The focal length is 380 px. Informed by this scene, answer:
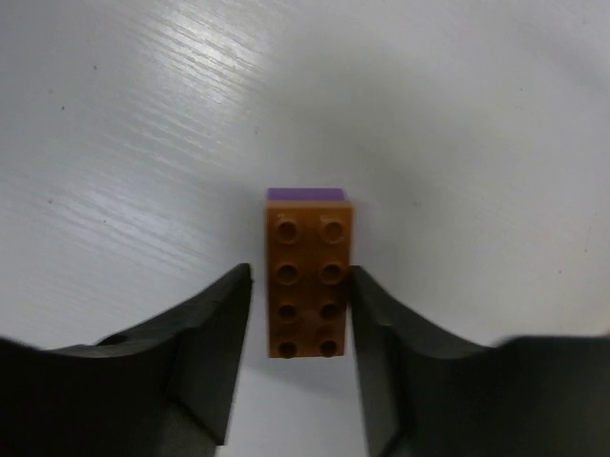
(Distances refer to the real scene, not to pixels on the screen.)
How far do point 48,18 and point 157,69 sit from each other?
1.52 inches

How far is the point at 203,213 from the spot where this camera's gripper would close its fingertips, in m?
0.05

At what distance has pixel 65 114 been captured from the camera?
0.14 meters

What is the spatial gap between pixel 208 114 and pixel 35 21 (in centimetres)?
6.4

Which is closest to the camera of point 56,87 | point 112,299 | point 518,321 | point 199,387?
point 199,387

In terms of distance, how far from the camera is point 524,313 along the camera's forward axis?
18.6cm

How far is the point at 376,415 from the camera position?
0.285 feet

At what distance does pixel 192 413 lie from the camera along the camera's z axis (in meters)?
0.08

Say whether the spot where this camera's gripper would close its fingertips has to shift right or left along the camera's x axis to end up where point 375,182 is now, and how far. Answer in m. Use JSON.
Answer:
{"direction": "right", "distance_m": 0.032}

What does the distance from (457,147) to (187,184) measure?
0.370ft

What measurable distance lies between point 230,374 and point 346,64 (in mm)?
118

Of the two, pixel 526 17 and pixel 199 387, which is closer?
pixel 199 387

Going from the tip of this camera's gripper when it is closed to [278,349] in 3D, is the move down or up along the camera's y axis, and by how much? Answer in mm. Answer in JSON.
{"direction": "down", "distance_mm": 28}

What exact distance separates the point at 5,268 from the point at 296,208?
130mm

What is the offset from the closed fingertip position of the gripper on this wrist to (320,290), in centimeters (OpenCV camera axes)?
(0.9, 0.5, -1.1)

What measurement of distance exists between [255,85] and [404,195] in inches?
2.97

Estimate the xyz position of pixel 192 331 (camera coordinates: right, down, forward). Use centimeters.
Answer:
(-2.7, 2.3, 8.2)

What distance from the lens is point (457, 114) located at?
0.15m

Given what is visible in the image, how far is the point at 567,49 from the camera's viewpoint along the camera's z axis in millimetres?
147

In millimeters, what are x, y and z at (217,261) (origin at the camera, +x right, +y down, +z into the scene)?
(-42, 16, 163)

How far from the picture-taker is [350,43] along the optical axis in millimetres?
139

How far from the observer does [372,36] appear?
139 millimetres

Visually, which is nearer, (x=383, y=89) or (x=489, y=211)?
(x=383, y=89)

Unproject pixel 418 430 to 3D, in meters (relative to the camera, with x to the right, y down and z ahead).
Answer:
(0.017, 0.034, 0.061)

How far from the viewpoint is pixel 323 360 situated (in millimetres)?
185

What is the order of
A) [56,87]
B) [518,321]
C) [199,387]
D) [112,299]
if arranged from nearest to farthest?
[199,387] → [56,87] → [112,299] → [518,321]
